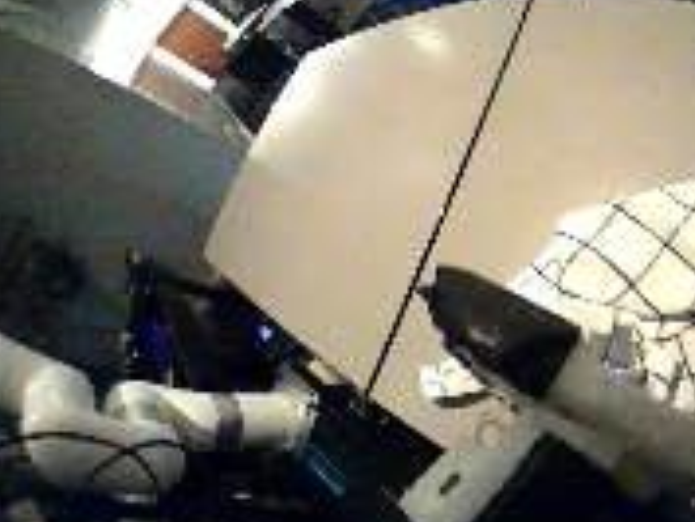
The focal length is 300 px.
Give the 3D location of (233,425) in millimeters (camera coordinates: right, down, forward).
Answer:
(-192, 257, 427)

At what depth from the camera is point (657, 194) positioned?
7.39 inches

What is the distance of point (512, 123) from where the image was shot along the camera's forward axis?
36.7 centimetres

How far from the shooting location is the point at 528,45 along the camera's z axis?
0.389 metres

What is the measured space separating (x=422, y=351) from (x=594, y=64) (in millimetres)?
500

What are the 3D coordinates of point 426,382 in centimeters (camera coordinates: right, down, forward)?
(8.3, 13.3, 29.8)

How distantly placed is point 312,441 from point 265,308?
0.284m

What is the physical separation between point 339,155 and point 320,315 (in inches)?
13.61

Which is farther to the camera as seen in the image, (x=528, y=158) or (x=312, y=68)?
(x=312, y=68)

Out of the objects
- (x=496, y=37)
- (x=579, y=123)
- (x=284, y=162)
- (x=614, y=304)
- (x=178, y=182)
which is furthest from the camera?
(x=178, y=182)

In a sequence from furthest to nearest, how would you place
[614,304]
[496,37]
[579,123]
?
[496,37], [579,123], [614,304]

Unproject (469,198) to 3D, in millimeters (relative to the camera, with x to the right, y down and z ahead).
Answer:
(163, -89, 379)

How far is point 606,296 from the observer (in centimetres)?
19.3

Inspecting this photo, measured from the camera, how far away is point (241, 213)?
34.97 inches

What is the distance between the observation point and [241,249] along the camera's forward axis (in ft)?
2.629

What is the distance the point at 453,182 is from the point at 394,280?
0.165 metres

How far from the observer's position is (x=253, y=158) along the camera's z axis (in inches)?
39.23

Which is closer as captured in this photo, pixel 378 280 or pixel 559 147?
pixel 559 147

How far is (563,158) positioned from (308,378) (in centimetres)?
56.8

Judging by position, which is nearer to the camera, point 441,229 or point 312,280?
point 441,229

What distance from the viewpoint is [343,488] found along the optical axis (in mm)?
413

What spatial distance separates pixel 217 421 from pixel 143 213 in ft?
6.329

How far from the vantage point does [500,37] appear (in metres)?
0.431
